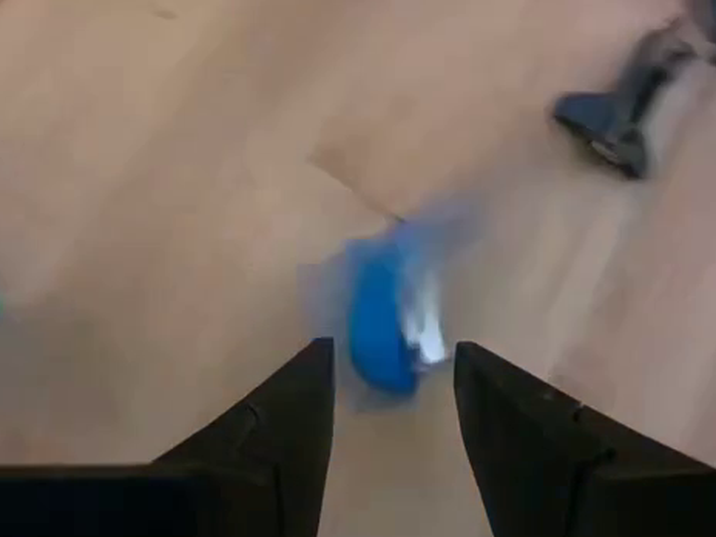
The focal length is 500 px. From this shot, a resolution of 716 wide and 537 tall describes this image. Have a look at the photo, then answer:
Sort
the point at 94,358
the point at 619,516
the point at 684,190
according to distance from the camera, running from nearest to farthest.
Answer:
the point at 619,516, the point at 94,358, the point at 684,190

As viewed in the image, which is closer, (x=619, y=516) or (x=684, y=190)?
(x=619, y=516)

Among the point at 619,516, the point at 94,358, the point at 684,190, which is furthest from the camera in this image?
the point at 684,190

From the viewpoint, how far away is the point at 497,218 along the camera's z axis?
14.4cm

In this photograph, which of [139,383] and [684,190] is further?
[684,190]

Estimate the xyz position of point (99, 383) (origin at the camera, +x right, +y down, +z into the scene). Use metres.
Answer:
(-0.063, 0.028, 0.120)

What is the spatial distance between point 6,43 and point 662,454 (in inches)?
6.43

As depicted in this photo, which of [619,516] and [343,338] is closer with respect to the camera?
[619,516]

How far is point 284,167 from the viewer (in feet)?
0.441

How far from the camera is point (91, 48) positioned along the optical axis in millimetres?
129

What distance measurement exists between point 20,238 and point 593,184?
0.158m

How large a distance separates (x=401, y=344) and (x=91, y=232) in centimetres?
8.2

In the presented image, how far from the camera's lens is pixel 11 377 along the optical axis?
0.381ft

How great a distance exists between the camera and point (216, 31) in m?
0.136

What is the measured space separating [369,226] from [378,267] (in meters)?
0.014

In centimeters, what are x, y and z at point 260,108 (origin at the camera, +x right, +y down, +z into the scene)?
(-2.7, -4.3, 13.5)

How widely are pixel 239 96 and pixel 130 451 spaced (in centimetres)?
9.5

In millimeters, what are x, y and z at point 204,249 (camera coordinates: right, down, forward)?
(-40, -5, 128)

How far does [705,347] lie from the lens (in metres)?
0.151

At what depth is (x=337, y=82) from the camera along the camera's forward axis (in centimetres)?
14.0

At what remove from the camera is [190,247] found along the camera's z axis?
0.127 metres

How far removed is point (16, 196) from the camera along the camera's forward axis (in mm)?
121

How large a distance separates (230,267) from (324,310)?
2.7cm
